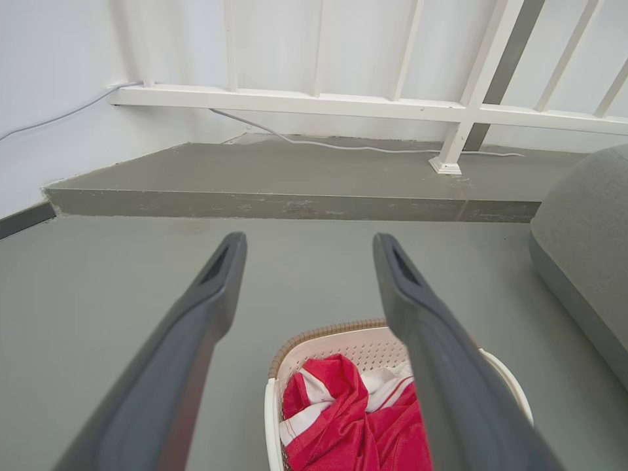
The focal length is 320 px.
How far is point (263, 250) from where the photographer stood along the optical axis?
2.359 feet

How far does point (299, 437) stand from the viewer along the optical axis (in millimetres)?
377

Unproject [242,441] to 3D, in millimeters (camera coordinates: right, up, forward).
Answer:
(-101, -288, 445)

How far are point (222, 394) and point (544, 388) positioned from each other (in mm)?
533

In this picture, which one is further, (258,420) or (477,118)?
(477,118)

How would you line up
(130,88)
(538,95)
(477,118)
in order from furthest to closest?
1. (538,95)
2. (477,118)
3. (130,88)

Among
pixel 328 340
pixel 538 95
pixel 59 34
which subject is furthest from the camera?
pixel 538 95

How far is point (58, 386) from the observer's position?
46.2 centimetres

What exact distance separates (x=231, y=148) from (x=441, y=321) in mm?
903

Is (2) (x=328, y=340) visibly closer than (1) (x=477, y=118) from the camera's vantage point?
Yes

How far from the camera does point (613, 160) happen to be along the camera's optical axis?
21.41 inches

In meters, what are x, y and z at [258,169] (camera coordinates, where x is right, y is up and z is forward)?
(-0.147, 0.174, 0.830)

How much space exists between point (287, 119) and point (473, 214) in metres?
0.615

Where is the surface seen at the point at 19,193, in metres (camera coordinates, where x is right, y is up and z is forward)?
(-0.642, 0.090, 0.641)

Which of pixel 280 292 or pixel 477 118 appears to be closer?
pixel 280 292

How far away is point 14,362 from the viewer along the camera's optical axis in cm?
47.7

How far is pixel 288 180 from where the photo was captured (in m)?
0.806

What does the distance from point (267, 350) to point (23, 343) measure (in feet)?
1.355

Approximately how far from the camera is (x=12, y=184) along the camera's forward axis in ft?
2.041

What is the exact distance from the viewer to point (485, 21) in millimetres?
877

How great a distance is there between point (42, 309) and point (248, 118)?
27.93 inches

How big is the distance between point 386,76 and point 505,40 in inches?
13.03

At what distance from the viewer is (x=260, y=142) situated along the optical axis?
37.07 inches
